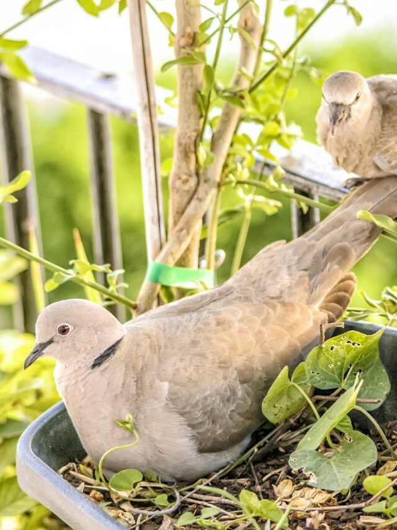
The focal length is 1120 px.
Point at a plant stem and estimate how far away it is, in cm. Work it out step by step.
Position in the image: (285, 193)
Edges: (225, 182), (332, 208)
Apparent size = √((332 − 225)² + (208 − 182)²) = 110 px
Real size ≈ 8.2 cm
Distance = focal length × real size / apparent size = 1120 × 8.2 / 110 = 83.5 cm
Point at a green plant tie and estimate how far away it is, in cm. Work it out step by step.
Position in the image: (179, 276)
Edges: (146, 272), (214, 280)
Apparent size = √((214 − 146)² + (280 − 272)²) = 68 px
Real size ≈ 5.4 cm
Distance = focal length × real size / apparent size = 1120 × 5.4 / 68 = 88.9 cm
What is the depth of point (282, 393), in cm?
74.0
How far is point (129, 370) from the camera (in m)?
0.775
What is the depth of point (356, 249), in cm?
82.3
